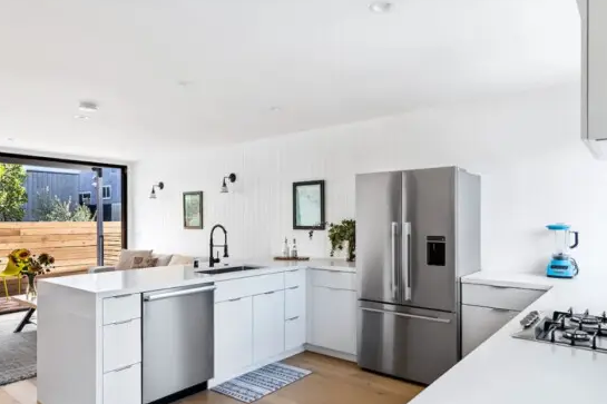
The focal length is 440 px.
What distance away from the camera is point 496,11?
7.69ft

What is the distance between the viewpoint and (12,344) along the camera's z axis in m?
4.56

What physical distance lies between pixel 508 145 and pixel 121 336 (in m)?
3.35

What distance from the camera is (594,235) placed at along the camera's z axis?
329 cm

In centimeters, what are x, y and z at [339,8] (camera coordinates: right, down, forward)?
(18, -98, 230)

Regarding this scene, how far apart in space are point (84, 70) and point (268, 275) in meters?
2.15

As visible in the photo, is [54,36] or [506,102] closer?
[54,36]

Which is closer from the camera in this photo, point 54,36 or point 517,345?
point 517,345

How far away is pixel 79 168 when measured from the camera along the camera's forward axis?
6999 mm

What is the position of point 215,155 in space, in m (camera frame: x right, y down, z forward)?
(-1.26, -0.66, 6.28)

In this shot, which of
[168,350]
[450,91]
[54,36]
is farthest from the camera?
[450,91]

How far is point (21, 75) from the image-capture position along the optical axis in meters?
3.19

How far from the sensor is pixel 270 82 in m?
3.47

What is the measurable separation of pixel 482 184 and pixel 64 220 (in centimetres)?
713

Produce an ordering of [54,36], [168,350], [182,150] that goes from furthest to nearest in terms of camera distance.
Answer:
[182,150]
[168,350]
[54,36]

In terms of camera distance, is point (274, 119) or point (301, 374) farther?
point (274, 119)

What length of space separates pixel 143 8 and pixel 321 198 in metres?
3.01

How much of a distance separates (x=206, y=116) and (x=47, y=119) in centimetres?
163

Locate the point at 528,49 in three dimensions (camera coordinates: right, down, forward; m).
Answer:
(1.42, -0.95, 2.82)

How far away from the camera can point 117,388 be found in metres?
2.72

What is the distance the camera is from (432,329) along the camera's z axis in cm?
339

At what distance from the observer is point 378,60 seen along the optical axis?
3000mm

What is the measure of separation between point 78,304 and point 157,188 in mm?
4537
